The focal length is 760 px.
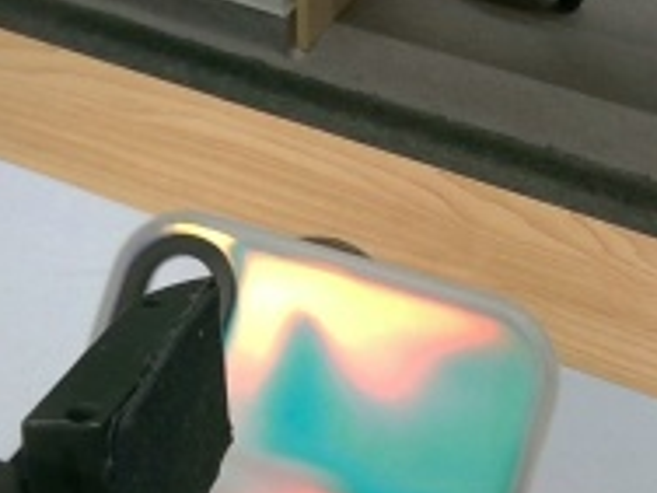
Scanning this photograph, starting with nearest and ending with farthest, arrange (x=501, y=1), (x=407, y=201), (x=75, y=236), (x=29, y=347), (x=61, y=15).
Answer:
(x=29, y=347), (x=75, y=236), (x=407, y=201), (x=61, y=15), (x=501, y=1)

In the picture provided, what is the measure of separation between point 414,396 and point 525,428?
0.017m

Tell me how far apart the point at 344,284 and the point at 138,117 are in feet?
0.844

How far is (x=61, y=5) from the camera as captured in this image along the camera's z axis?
5.178 ft

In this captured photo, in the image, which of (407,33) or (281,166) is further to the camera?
(407,33)

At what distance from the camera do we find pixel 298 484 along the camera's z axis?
0.112 meters

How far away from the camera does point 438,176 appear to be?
325 mm

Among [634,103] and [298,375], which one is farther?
[634,103]

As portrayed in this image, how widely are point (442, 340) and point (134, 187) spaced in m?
0.228

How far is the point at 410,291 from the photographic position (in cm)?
11.1

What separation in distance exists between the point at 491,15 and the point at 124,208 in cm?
149.5

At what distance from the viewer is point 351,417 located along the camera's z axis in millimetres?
113

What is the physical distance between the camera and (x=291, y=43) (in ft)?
4.850

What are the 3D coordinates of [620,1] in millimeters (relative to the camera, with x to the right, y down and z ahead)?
(665, -557, 1695)

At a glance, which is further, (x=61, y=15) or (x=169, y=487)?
(x=61, y=15)

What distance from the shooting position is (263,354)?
0.351 ft

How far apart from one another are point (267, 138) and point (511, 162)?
1016mm

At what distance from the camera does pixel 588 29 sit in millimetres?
1607

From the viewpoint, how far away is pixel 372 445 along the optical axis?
0.112m

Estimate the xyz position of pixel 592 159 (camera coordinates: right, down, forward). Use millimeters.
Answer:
(465, -154, 1307)

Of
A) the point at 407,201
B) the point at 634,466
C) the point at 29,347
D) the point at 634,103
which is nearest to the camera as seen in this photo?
the point at 634,466

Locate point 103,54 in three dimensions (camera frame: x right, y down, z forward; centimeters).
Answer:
(-41.1, -35.3, 146.0)

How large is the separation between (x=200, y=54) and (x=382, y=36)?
1.187ft
